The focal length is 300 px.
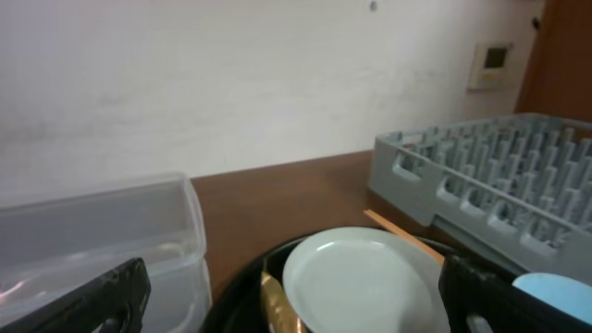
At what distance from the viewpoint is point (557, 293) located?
0.25m

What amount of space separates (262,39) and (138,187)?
0.36 metres

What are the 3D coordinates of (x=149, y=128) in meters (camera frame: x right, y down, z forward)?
(-0.275, -0.074, 0.559)

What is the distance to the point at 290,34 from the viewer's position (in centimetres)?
60.0

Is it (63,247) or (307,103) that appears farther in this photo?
(307,103)

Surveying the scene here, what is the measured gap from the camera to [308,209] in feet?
1.71

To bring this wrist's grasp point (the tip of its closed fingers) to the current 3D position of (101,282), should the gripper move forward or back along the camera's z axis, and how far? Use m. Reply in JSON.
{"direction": "back", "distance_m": 0.021}

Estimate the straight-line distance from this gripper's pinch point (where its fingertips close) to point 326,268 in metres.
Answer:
0.30

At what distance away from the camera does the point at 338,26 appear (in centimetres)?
63.2

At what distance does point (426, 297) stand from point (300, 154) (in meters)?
0.43

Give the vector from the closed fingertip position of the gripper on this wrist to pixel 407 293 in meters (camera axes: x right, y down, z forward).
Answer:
(0.129, 0.112, 0.248)

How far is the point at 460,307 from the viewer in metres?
0.09

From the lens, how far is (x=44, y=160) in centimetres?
51.0

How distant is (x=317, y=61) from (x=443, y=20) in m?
0.36

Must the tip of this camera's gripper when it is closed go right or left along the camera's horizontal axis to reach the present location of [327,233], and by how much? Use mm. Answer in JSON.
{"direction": "right", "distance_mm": 44}

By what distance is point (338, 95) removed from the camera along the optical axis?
69.3cm

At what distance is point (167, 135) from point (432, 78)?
663 millimetres

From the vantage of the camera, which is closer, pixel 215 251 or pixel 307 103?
pixel 215 251

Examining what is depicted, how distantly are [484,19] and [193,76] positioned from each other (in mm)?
755

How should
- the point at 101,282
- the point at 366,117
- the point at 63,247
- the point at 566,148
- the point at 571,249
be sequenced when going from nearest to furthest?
the point at 101,282 → the point at 571,249 → the point at 63,247 → the point at 566,148 → the point at 366,117

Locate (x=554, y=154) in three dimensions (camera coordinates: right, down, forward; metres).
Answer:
(0.547, -0.027, 0.629)

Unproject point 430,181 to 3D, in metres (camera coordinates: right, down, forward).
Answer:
(0.201, 0.021, 0.449)

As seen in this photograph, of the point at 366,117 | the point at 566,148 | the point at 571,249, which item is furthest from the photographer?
the point at 366,117

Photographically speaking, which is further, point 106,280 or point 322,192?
point 322,192

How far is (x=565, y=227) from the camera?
0.984 ft

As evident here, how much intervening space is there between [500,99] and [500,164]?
48.4 cm

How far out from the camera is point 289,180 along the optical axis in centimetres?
62.2
